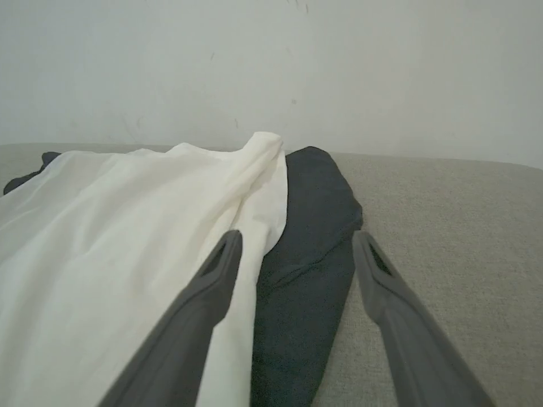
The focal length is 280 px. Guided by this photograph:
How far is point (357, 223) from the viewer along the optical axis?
0.235 metres

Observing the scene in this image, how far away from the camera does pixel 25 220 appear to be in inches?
10.70

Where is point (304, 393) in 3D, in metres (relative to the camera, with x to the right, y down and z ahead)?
(0.018, 0.102, 0.147)

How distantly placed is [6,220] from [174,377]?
0.996ft

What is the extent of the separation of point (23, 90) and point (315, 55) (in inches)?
26.46

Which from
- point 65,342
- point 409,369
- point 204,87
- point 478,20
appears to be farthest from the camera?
point 204,87

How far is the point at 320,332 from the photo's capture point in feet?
0.559

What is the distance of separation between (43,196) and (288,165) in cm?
25.2

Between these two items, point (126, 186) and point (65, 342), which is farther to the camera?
point (126, 186)

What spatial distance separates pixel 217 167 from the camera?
332 millimetres

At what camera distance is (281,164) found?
32.8 cm

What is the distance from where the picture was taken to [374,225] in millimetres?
251

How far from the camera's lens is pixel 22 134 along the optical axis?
0.741 metres

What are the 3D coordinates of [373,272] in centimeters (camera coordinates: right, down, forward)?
(3.1, 2.1, 8.2)

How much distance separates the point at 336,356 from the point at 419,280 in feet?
0.291

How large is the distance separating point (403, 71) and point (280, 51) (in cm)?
22.0

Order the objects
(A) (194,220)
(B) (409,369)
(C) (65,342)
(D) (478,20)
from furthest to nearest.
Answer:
(D) (478,20), (A) (194,220), (C) (65,342), (B) (409,369)

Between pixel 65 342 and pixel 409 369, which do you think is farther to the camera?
pixel 65 342

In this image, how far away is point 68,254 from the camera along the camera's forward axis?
9.53 inches

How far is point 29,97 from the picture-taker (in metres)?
0.673

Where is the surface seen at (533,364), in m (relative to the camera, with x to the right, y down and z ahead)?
(0.157, 0.098, 0.146)

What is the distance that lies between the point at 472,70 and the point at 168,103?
0.581 meters

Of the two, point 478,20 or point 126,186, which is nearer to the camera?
point 126,186
